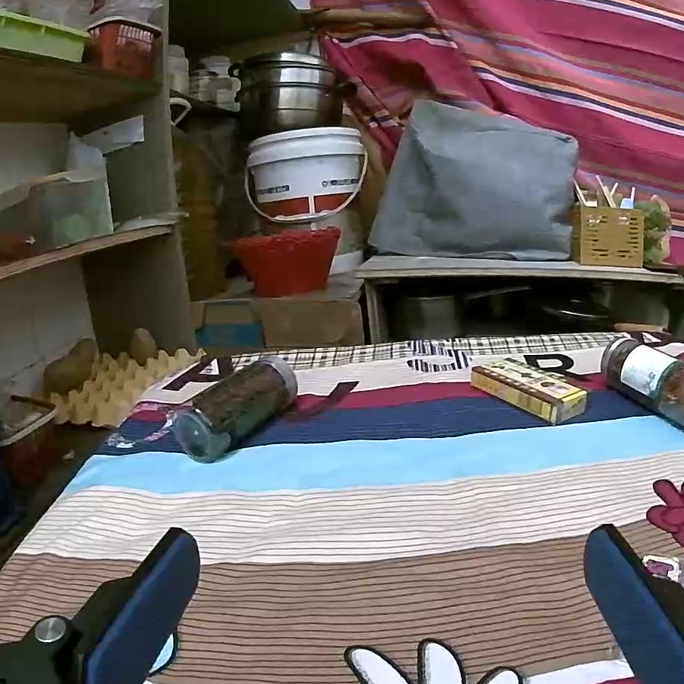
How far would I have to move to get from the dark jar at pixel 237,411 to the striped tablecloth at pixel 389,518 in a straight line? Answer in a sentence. distance from the dark jar at pixel 237,411 to the striped tablecloth at pixel 389,518 is roughly 18 centimetres
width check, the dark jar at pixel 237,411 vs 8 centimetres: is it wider no
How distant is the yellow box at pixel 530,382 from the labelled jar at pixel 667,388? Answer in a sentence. In the real scene, the labelled jar at pixel 667,388 and the yellow box at pixel 530,382 are separated by 14 centimetres, point to point.
